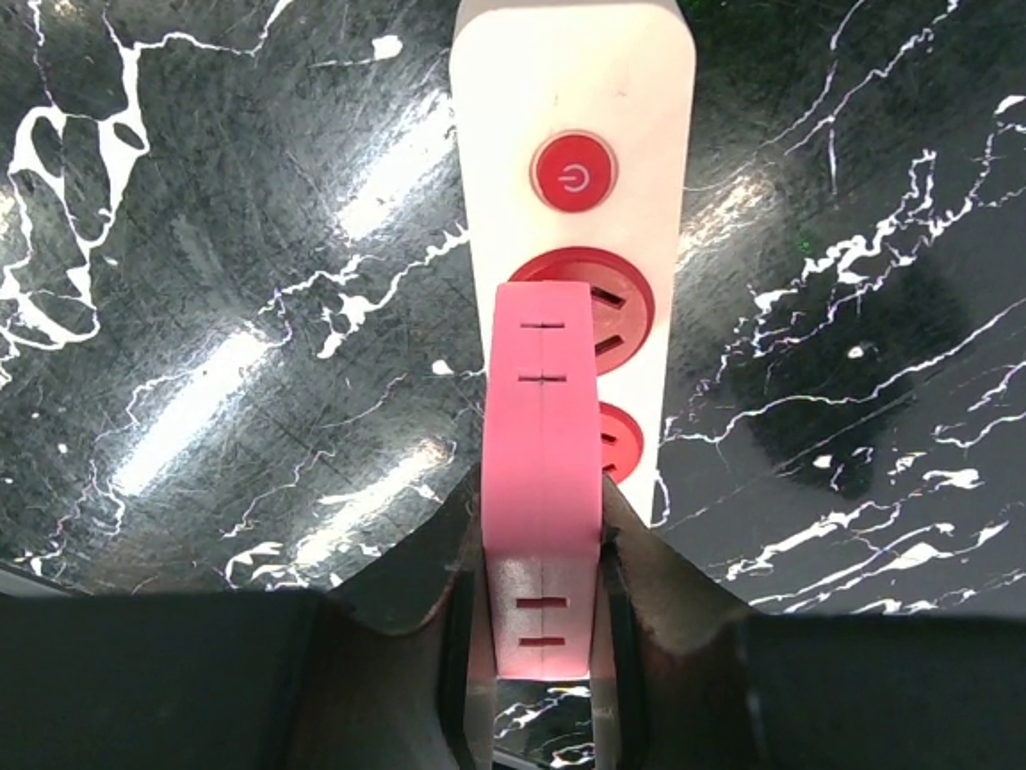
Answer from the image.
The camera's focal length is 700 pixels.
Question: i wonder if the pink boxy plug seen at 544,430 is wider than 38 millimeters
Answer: no

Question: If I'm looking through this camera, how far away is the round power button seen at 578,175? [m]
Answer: 0.139

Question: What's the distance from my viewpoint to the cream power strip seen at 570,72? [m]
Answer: 0.127

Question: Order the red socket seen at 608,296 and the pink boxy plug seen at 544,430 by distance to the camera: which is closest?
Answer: pink boxy plug

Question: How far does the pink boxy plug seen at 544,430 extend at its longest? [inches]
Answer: 2.6

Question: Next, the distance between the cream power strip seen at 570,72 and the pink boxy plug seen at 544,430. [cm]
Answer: 7.0

